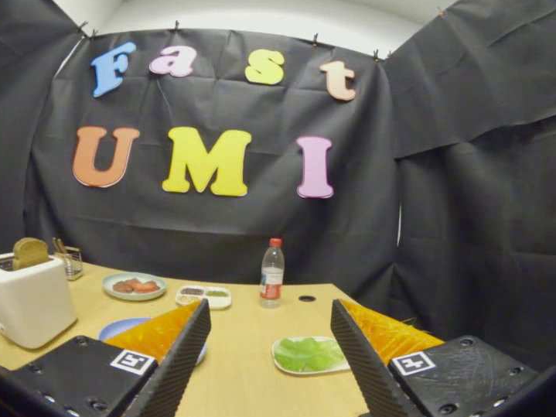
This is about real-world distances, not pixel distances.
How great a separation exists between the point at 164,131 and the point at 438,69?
1.24 metres

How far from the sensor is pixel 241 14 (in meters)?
0.99

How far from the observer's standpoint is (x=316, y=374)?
33.4cm

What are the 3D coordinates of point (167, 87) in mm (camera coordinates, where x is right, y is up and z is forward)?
(-518, 633, 937)

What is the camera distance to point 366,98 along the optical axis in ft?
3.54

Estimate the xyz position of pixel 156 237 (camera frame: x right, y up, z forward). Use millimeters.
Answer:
(-501, -146, 940)

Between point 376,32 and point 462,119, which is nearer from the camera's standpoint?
point 462,119

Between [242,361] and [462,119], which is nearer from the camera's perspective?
[242,361]

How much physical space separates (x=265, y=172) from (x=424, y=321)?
1.00 m

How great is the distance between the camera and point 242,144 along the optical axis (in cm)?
102.9

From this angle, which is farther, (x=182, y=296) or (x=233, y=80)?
(x=233, y=80)

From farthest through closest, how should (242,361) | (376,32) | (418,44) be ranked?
(376,32), (418,44), (242,361)

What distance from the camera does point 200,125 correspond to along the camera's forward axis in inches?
38.80

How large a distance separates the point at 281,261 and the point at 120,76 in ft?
3.95

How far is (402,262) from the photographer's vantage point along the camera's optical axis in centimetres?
101.5

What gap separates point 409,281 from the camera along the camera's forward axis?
37.14 inches

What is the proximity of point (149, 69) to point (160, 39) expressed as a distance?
24.2cm

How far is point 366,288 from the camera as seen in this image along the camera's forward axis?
1.09 m

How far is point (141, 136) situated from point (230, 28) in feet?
2.72

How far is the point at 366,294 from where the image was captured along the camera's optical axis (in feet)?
3.58

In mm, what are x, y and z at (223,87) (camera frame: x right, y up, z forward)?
(-253, 634, 997)

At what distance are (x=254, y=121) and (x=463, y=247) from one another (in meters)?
1.03

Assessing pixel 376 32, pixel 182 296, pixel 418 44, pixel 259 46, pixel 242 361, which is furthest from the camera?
pixel 376 32
